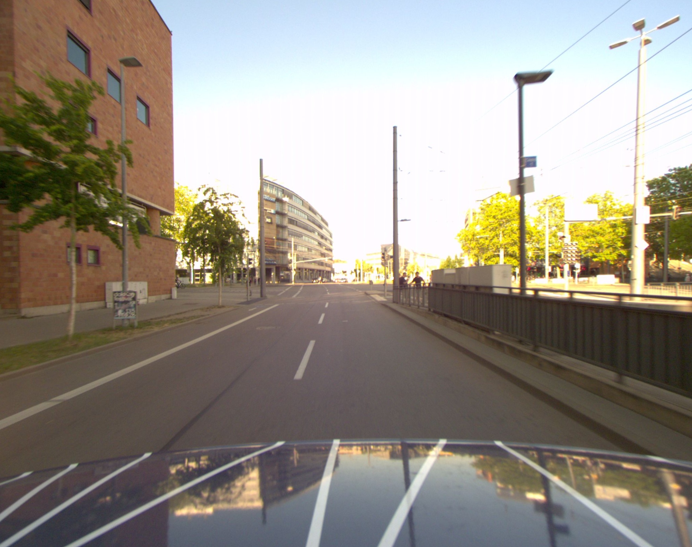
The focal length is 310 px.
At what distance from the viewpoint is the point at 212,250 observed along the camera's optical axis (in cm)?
1759

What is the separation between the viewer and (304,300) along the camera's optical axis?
22.7m

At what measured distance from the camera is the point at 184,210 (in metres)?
55.9

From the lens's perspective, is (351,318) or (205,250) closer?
(351,318)

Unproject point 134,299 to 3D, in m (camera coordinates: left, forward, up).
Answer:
(6.83, 9.91, -0.85)

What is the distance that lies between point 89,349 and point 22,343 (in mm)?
2273

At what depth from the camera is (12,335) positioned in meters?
9.16

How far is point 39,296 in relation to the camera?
12468 millimetres

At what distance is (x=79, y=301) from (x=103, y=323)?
4.34 metres

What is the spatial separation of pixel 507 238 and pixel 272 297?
190ft

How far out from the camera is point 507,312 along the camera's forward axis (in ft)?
18.6

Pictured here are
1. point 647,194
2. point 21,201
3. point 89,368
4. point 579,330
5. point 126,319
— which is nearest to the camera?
point 579,330

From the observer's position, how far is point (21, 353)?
7078mm

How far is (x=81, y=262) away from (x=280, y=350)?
44.3 ft

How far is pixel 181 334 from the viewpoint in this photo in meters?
10.0

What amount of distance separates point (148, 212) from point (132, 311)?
1334cm

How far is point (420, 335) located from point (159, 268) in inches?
783

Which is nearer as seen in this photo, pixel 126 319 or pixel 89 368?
pixel 89 368

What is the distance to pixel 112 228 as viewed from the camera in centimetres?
902

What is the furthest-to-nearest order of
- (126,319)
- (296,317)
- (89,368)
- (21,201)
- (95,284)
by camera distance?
1. (95,284)
2. (296,317)
3. (126,319)
4. (21,201)
5. (89,368)

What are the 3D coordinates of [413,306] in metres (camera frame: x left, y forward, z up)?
(-2.67, 12.63, -1.34)

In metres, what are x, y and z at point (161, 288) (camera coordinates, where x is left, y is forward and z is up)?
(13.01, 21.76, -1.06)

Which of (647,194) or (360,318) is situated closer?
(360,318)
